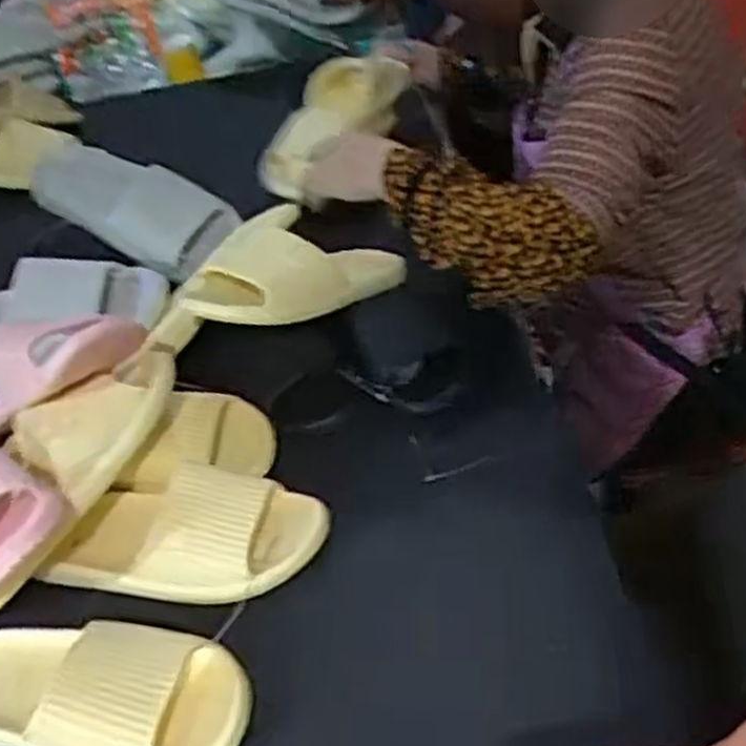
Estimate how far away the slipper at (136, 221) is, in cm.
96.8
